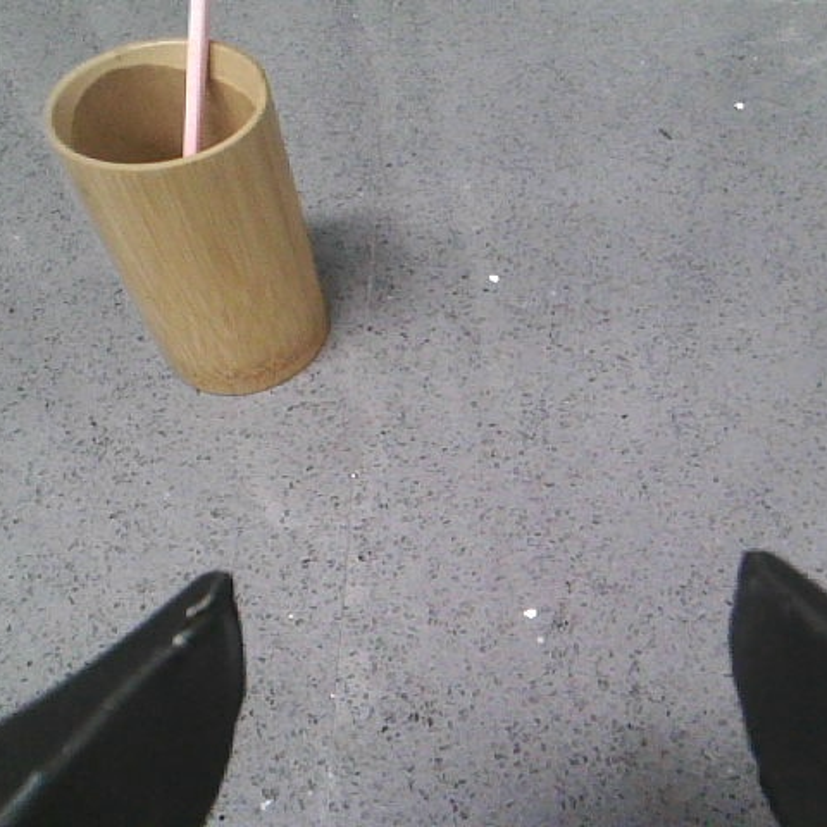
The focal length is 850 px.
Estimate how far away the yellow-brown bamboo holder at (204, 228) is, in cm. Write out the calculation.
True span: about 14.7 cm
Opposite edges: (126, 45), (290, 374)
Apparent span = sqrt((290 - 126)^2 + (374 - 45)^2) = 368 px
Distance = focal length * true span / apparent span = 850 * 14.7 / 368 = 34.0 cm
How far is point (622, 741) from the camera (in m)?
0.299
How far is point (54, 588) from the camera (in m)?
0.337
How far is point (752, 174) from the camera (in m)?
0.479
